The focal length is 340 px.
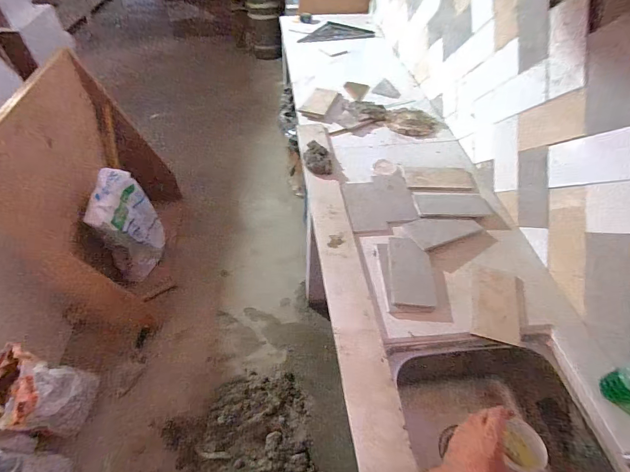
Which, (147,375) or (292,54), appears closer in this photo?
(147,375)

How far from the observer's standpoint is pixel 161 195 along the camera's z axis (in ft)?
7.39

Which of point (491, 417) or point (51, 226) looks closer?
point (491, 417)

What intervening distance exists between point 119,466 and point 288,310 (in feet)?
3.03

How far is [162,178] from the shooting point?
7.331 ft

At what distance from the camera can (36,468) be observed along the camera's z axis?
1.00m

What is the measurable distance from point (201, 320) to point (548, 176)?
5.050ft

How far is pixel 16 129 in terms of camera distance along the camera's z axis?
121.2cm

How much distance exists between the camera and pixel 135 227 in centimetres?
164.9

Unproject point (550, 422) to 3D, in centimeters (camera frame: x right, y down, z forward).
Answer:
(50.3, 40.3, 72.4)

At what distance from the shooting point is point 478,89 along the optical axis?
1125mm

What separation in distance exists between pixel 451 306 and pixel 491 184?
48.2 cm

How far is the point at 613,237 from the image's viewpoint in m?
0.70

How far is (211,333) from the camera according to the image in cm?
162.7

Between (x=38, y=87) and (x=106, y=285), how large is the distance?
0.91 metres

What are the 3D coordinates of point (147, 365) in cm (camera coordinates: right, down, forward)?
(-79.7, 61.8, 152.7)

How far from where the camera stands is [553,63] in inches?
32.42

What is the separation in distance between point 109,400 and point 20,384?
0.45 metres

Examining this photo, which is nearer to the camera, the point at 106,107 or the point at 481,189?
the point at 481,189

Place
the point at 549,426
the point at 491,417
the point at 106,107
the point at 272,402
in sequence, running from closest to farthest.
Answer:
1. the point at 491,417
2. the point at 549,426
3. the point at 272,402
4. the point at 106,107

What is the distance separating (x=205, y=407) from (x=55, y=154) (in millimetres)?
1250

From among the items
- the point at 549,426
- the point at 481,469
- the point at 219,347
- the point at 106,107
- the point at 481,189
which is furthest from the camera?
the point at 106,107

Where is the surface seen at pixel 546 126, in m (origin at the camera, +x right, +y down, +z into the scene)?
(0.563, -0.265, 0.858)
